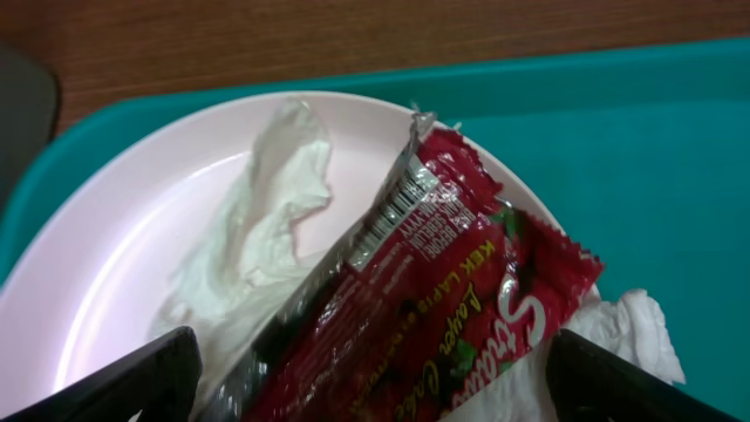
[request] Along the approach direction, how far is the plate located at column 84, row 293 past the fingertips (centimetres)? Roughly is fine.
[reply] 3
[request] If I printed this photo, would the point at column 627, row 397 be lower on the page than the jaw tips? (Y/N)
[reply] Y
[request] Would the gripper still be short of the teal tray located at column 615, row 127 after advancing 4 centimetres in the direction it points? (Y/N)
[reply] Y
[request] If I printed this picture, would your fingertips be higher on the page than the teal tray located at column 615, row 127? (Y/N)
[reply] N
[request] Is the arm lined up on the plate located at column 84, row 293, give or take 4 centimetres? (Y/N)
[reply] N
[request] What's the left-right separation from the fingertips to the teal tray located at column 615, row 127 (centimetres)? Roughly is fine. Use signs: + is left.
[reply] -9
